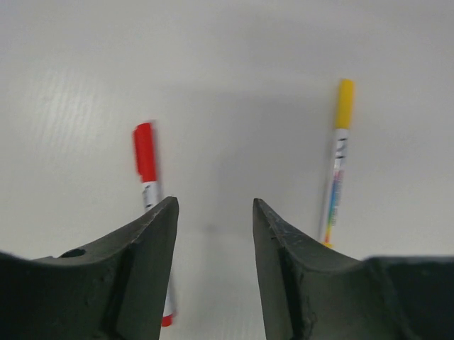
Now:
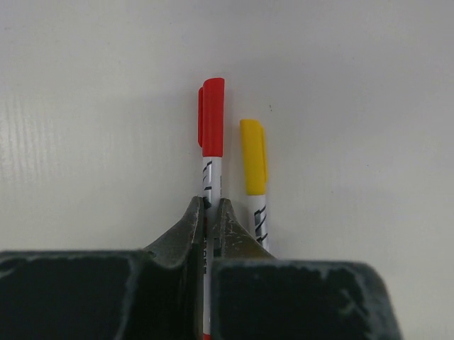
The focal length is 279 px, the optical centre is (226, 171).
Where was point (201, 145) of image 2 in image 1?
moved
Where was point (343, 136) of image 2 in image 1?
[404, 111]
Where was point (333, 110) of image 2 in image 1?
[400, 93]
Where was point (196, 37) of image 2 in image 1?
[323, 24]
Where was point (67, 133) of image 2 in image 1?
[236, 59]
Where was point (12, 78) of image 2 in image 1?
[212, 19]
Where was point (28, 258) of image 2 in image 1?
on the gripper
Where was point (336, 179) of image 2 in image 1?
[394, 138]
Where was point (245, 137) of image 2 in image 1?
[343, 90]
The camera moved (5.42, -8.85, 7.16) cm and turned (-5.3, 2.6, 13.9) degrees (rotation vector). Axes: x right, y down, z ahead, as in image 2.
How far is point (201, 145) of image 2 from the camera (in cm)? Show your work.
In image 1: it moved, so can't triangulate
Depth: about 14.7 cm
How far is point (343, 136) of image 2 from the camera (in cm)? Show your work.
In image 1: (404, 111)
Lens distortion: small
Without the rotation = (404, 111) rotated by (5.3, -2.6, -13.9) degrees = (369, 45)
Shift in y = 45 - 136 = -91 px
Pixels from centre = 45 - 171 = -126 px
Depth = (focal length * move down - pixels from centre * move ahead) / shift = (279 * (-8.85) - (-126) * 7.16) / (-91) = (-2469.15 - (-902.16)) / (-91) = -1566.99 / (-91) = 17.2 cm
